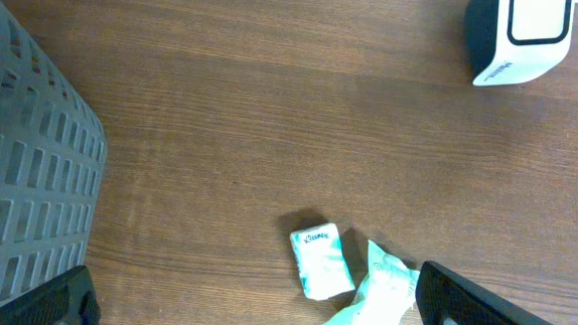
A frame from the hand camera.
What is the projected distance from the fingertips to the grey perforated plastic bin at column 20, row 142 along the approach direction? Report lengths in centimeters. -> 12.8 cm
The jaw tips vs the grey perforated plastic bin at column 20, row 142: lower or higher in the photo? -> lower
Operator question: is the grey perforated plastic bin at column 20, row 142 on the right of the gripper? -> no
